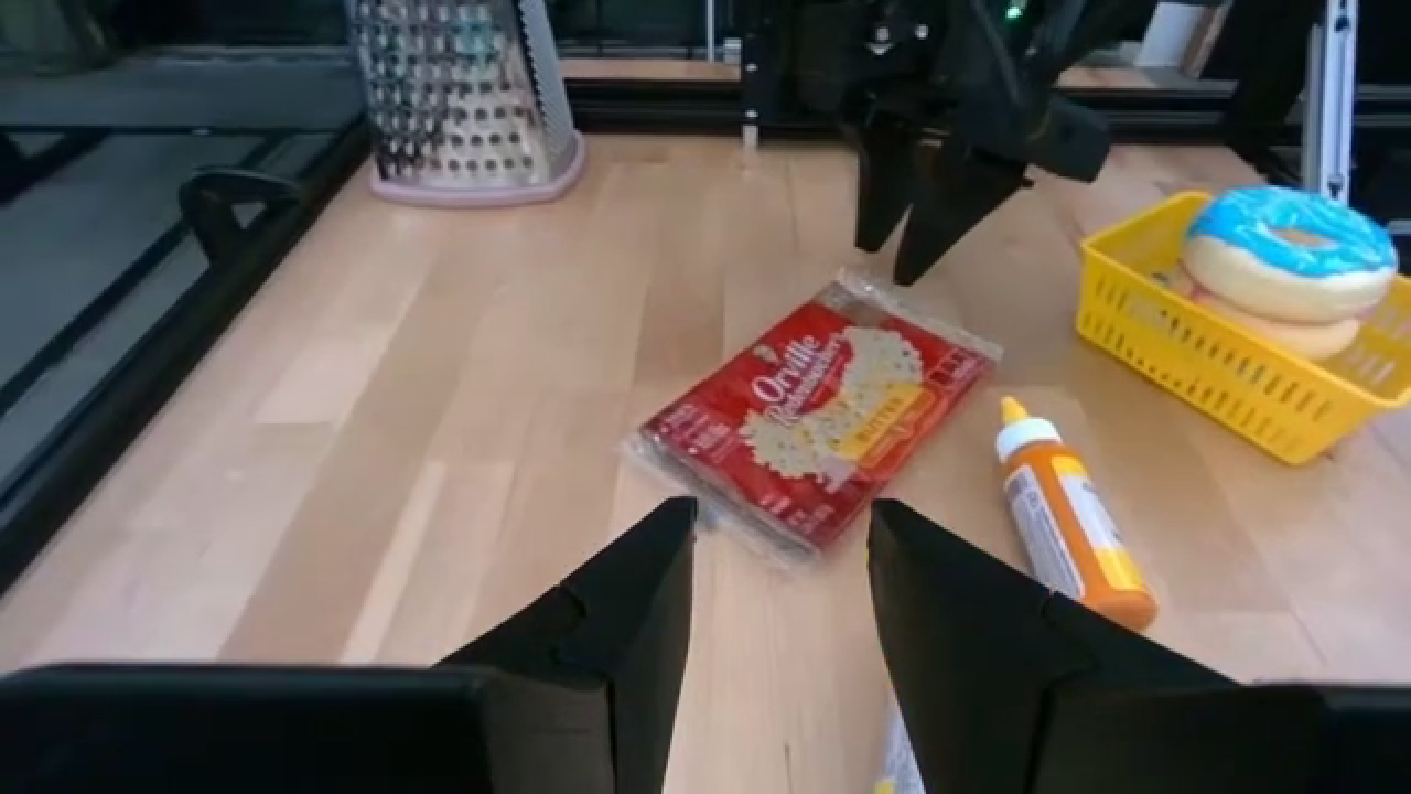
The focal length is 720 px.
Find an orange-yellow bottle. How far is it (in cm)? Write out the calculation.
Position in the image: (1081, 559)
Endpoints: (1024, 539), (1099, 499)
Span in the image = sqrt((1099 - 1024)^2 + (539 - 499)^2) = 85 px
Real span: about 3.3 cm
Distance from the camera = focal length * real span / span in the image = 720 * 3.3 / 85 = 28.0 cm
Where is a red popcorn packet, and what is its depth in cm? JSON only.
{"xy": [790, 433], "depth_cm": 34.0}
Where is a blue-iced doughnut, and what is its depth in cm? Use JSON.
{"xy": [1290, 254], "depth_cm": 31.3}
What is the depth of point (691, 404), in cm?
34.9
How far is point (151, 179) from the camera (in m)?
2.246
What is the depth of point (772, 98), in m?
0.590
